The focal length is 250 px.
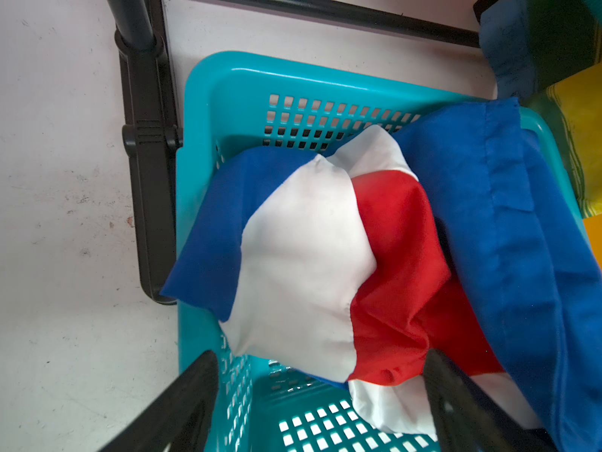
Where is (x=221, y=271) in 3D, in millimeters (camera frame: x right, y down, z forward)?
(-35, 19, 118)

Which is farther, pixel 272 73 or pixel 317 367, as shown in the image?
pixel 272 73

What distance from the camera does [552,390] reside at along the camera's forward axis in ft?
0.32

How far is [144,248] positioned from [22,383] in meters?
0.10

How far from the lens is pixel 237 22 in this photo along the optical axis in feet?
0.94

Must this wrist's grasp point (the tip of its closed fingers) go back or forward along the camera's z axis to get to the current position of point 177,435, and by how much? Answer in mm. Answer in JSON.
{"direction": "back", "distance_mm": 20}

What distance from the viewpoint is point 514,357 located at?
10.9cm

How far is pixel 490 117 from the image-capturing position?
0.16 m

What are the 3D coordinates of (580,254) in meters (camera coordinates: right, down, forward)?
(0.157, 0.015, 0.129)

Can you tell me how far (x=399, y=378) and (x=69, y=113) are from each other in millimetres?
313

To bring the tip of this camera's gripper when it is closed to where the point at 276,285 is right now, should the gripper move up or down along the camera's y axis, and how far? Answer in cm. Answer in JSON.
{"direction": "up", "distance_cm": 1.8}

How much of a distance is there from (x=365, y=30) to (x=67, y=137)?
0.36 m

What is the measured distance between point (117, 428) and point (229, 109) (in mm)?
218

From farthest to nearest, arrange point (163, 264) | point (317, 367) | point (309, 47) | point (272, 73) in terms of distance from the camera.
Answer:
point (309, 47) > point (163, 264) > point (272, 73) > point (317, 367)

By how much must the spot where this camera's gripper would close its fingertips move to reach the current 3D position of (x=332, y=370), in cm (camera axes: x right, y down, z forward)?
(1.0, 2.6, 4.6)

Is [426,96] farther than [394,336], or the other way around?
[426,96]

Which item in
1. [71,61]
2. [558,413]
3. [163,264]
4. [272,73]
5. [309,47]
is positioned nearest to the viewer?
[558,413]

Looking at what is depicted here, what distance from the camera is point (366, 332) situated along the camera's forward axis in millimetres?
153

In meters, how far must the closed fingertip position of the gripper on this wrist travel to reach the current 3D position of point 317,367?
0.05

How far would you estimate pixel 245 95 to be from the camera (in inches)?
6.70

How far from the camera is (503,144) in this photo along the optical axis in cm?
14.5

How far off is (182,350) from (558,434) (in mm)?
157

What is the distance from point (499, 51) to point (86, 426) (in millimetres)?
502

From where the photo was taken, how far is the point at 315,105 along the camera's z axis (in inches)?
7.29

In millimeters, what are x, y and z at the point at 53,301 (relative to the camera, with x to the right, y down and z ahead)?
(-172, 49, 193)

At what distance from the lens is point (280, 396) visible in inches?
8.63

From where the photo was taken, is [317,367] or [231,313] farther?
[317,367]
